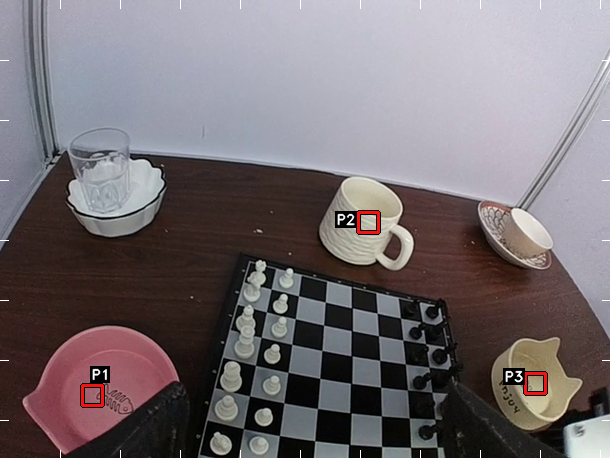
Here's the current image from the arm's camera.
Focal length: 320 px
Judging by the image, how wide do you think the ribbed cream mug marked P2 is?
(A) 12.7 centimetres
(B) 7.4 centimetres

(A) 12.7 centimetres

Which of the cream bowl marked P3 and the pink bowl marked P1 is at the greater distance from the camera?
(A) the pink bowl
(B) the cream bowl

(B) the cream bowl

